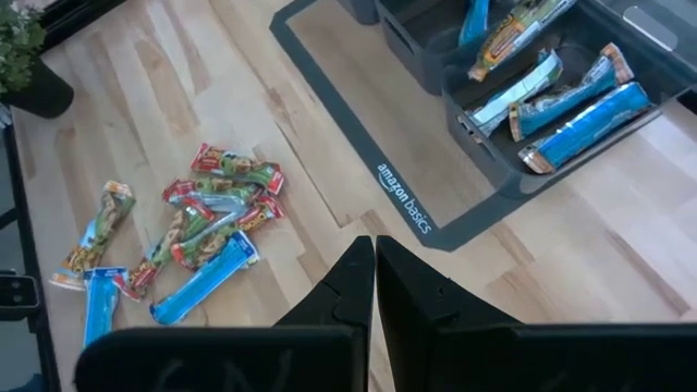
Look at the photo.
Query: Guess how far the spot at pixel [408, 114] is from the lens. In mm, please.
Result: 416 millimetres
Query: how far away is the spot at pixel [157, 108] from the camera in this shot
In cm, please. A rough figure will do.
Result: 51 centimetres
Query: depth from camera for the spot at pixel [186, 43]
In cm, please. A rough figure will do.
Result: 54 centimetres
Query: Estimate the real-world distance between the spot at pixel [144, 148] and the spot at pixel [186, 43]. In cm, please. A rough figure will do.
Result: 18 centimetres
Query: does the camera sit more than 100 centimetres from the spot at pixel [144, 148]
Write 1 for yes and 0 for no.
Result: 0
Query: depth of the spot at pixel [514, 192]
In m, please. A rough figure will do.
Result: 0.34 metres
